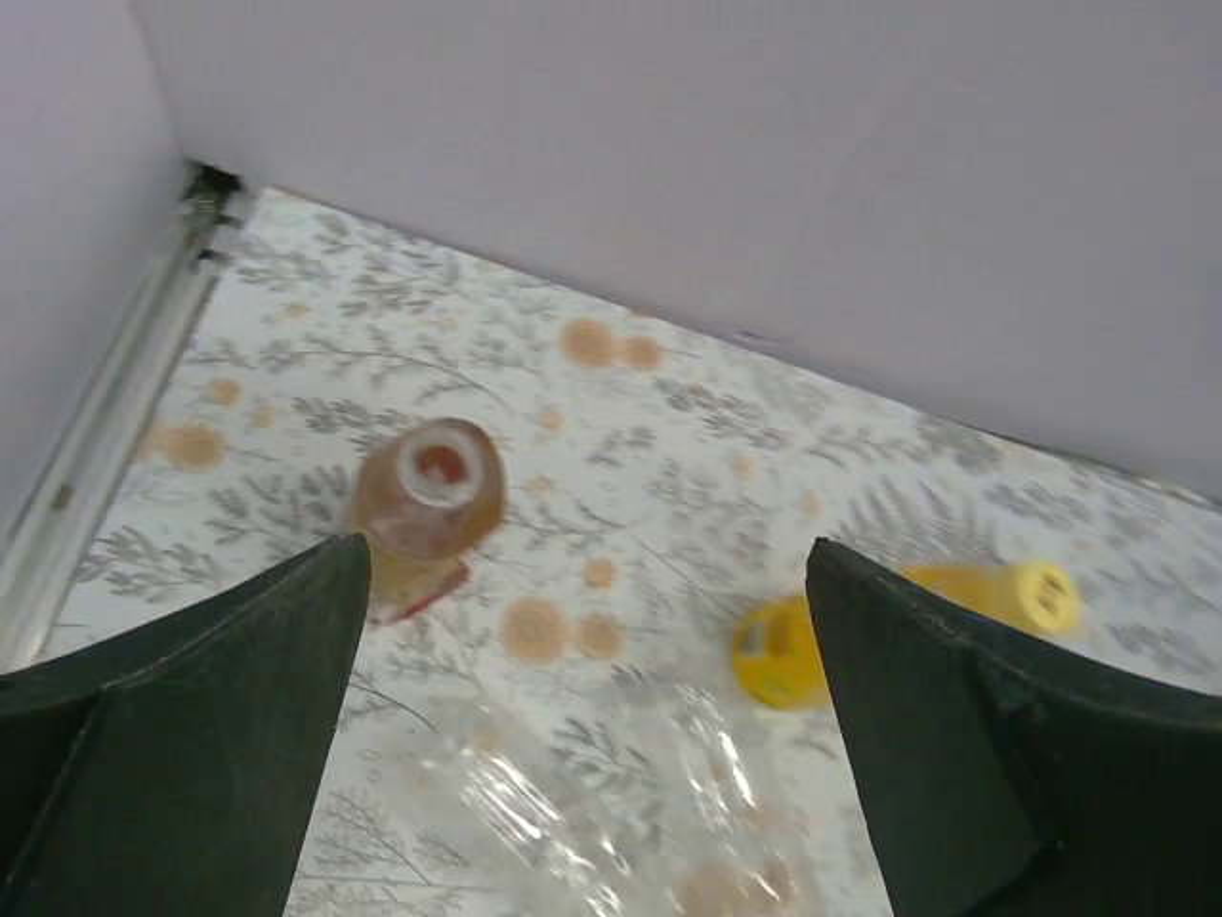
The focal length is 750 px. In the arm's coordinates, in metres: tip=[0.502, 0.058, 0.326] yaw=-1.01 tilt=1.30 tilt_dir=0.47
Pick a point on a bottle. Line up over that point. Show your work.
Bottle: at (430, 488)
Spot straight below the gripper: (437, 704)
Offset right in the picture: about -0.024 m
Offset up in the picture: about 0.063 m
Picture right, in the arm's axes = (cos(yaw), sin(yaw)) = (cos(-1.01), sin(-1.01)) = (0.532, -0.847)
Picture up, in the arm's axes = (-sin(yaw), cos(yaw)) = (0.847, 0.532)
Move = offset right * picture right + offset up * picture up = -0.024 * (0.532, -0.847) + 0.063 * (0.847, 0.532) = (0.041, 0.054) m
Target = tip + move = (0.502, 0.058) + (0.041, 0.054) = (0.543, 0.112) m
Distance to move = sqrt(0.041^2 + 0.054^2) = 0.068 m
Lined up before moving (within 0.02 m)? 0.068 >= 0.02, so no
